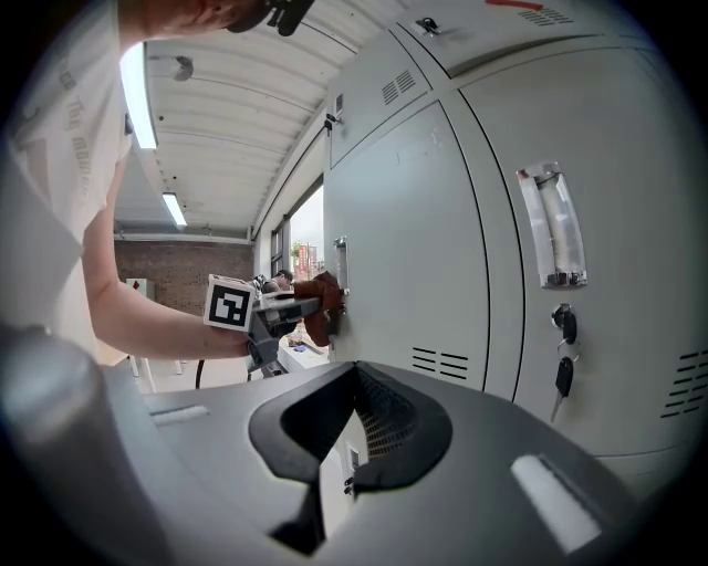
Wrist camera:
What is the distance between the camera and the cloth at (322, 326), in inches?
The depth is 11.9 inches.
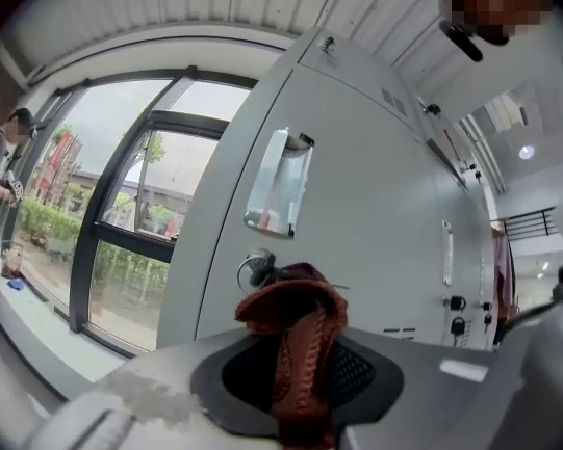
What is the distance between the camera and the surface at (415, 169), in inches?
The depth is 7.9 inches.
